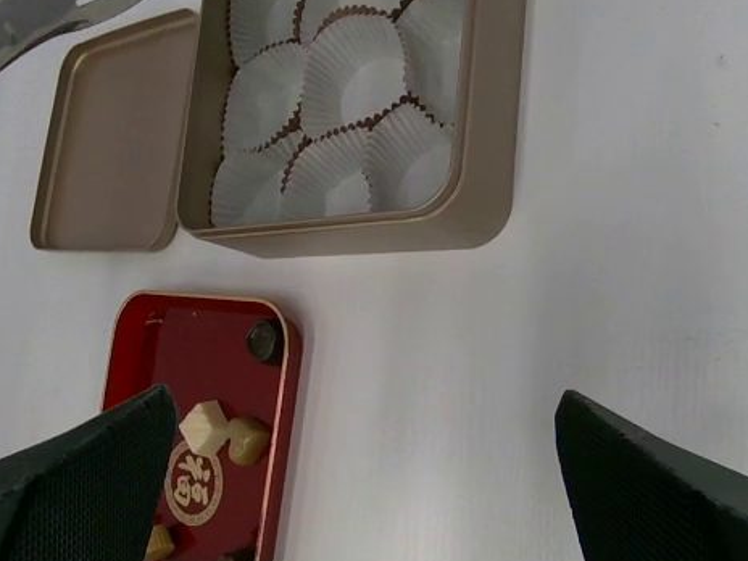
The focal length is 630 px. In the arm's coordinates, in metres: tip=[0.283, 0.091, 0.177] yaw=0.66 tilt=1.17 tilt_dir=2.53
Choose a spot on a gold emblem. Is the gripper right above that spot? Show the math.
Gold emblem: pixel (191, 479)
Going straight down, the gripper lands at: (573, 430)
Error right in the picture ≈ -0.248 m
Error up in the picture ≈ -0.028 m
Picture right, in the arm's axes = (cos(yaw), sin(yaw)) = (cos(0.66), sin(0.66)) = (0.790, 0.613)
Picture up, in the arm's axes = (-sin(yaw), cos(yaw)) = (-0.613, 0.790)
Move = error right × picture right + error up × picture up = -0.248 × (0.790, 0.613) + (-0.028) × (-0.613, 0.790) = (-0.179, -0.174) m
New position = tip + move = (0.283, 0.091) + (-0.179, -0.174) = (0.104, -0.083) m
Distance to move = √((-0.179)² + (-0.174)²) = 0.250 m
Lined up (within 0.02 m)? 0.250 ≥ 0.02, so no
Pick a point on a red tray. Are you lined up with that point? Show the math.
Red tray: pixel (184, 342)
Going straight down, the gripper lands at: (573, 430)
Error right in the picture ≈ -0.260 m
Error up in the picture ≈ 0.063 m
Picture right, in the arm's axes = (cos(yaw), sin(yaw)) = (cos(0.66), sin(0.66)) = (0.790, 0.613)
Picture up, in the arm's axes = (-sin(yaw), cos(yaw)) = (-0.613, 0.790)
Move = error right × picture right + error up × picture up = -0.260 × (0.790, 0.613) + 0.063 × (-0.613, 0.790) = (-0.244, -0.110) m
New position = tip + move = (0.283, 0.091) + (-0.244, -0.110) = (0.039, -0.019) m
Distance to move = √((-0.244)² + (-0.110)²) = 0.268 m
Lined up (within 0.02 m)? 0.268 ≥ 0.02, so no
